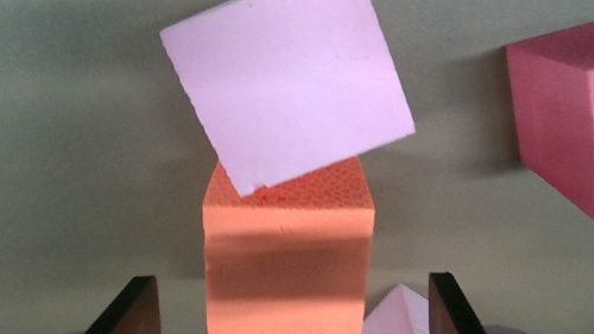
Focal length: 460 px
If the robot must leave behind whichever item appears nearer the bottom of the photo, which of the pale pink block at x=286, y=69 or the orange block at x=289, y=246 does it take?
=> The pale pink block.
Plotting raw top-origin pixel (x, y) centers on a standard y-up chart, which point sits nearer the chart's bottom, the orange block at x=289, y=246 or the pale pink block at x=286, y=69?
=> The pale pink block.
